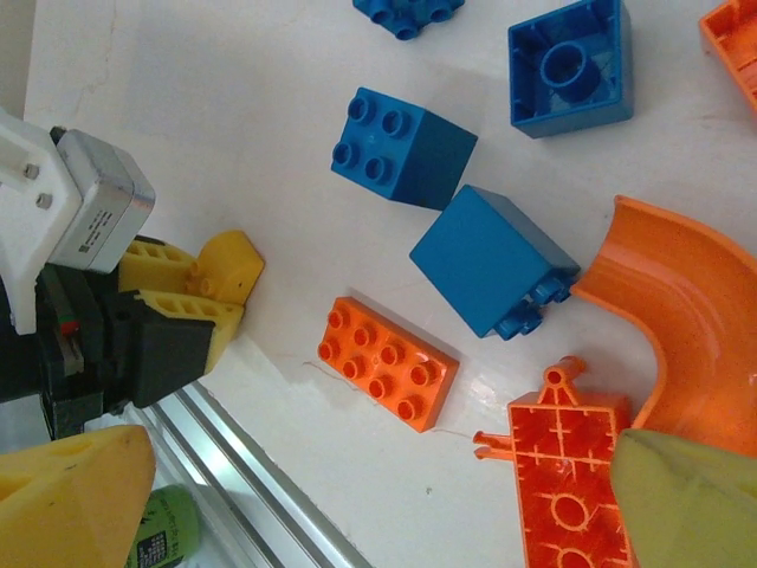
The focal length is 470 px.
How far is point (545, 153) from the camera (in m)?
0.162
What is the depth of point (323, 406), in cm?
23.2
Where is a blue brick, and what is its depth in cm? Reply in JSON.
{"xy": [485, 255], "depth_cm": 14.3}
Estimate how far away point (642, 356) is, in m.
0.144
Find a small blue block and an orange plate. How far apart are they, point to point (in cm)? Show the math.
Small blue block: at (400, 150), depth ≈ 15.4 cm
Orange plate: at (406, 373), depth ≈ 18.8 cm
Gap in the image plane ≈ 8.0 cm
Depth gap = 18.8 - 15.4 = 3.4 cm
Straight-line distance = √(gap in the image plane² + depth gap²) = √(8.0² + 3.4²) = 8.7 cm
